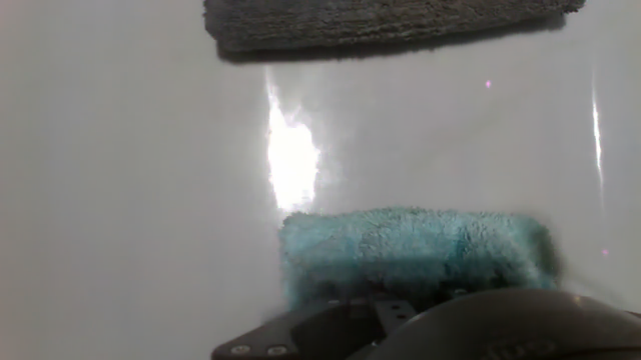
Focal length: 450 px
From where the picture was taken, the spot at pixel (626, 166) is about 24.6 cm away.
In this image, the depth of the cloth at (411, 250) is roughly 15.9 cm.
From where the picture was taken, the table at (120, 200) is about 23.6 cm away.
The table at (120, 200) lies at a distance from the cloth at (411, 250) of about 15.8 cm.
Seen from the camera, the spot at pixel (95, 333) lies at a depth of 23.1 cm.
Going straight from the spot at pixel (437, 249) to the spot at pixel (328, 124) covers 10.8 cm.
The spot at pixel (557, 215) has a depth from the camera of 24.3 cm.
